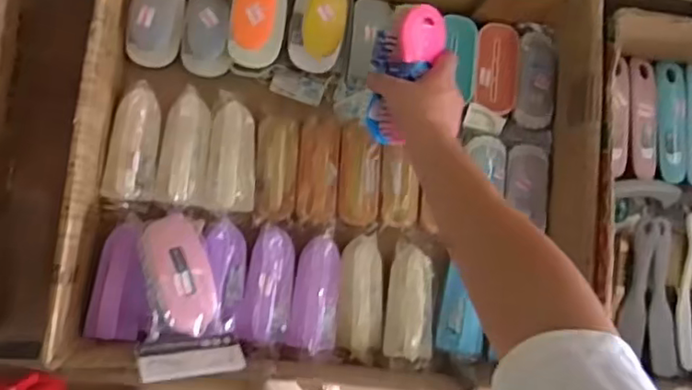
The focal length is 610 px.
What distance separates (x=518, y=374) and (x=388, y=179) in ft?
1.36

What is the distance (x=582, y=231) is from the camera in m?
0.70

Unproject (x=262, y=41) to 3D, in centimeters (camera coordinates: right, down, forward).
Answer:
(-9.8, -18.1, 71.6)

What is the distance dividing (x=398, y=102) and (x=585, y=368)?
351 mm

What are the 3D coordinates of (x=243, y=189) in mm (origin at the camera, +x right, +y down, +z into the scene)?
(-125, -7, 737)

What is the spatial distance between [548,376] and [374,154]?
1.448 feet

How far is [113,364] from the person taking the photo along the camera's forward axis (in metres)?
0.62

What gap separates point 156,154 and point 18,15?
229mm

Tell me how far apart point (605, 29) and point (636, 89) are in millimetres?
145

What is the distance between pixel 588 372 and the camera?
0.36 metres

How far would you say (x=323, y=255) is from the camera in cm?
71.7

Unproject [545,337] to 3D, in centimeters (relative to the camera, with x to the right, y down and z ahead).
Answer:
(13.1, 9.3, 39.9)

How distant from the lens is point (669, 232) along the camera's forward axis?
0.79 metres

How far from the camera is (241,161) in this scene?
74.1cm

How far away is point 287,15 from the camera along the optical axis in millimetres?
747

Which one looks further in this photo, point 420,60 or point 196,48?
point 196,48

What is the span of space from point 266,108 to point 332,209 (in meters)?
0.16

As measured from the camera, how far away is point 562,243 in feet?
2.39

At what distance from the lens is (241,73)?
0.77m

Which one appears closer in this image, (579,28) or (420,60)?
(420,60)

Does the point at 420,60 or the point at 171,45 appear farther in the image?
the point at 171,45
